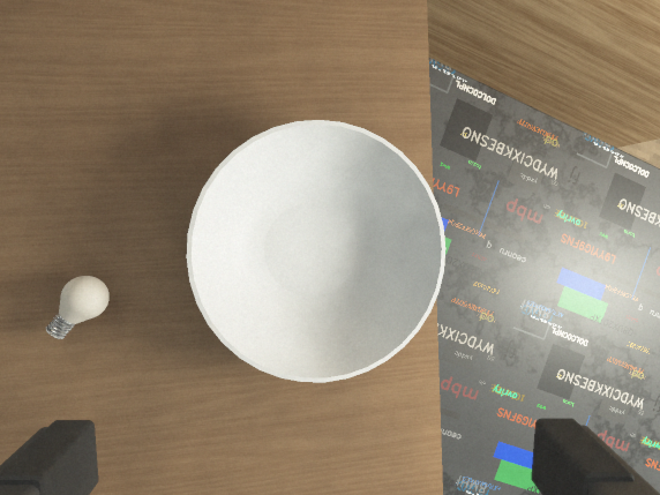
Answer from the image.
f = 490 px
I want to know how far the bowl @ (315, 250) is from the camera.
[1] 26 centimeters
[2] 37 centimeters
2
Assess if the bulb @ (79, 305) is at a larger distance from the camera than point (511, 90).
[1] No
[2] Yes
1
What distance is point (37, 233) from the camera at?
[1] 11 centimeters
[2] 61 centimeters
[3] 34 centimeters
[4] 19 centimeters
3
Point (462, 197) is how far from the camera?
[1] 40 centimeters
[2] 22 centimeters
1
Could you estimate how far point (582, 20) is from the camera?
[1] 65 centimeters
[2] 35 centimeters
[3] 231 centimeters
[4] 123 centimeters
1
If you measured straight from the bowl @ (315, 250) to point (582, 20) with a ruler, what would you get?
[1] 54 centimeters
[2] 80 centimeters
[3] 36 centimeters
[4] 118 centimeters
1
